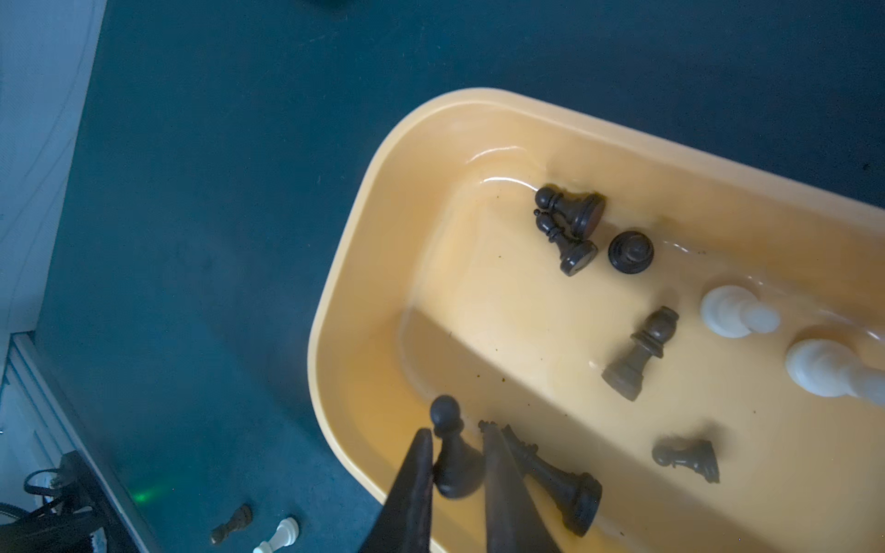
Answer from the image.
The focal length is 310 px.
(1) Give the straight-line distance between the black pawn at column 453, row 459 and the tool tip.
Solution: 0.9 cm
